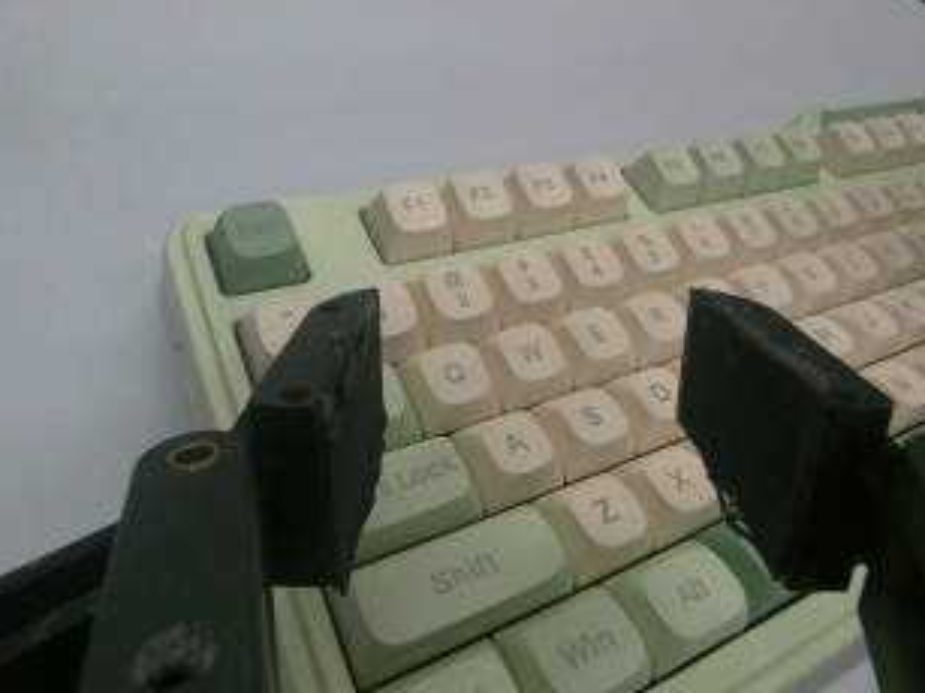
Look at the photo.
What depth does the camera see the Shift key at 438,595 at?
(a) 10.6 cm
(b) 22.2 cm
(a) 10.6 cm
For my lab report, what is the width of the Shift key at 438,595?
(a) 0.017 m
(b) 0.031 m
(a) 0.017 m
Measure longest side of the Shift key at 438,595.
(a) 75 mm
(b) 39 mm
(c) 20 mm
(b) 39 mm
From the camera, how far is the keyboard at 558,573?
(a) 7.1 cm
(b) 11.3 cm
(b) 11.3 cm
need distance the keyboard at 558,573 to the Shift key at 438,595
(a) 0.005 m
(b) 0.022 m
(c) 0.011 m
(b) 0.022 m
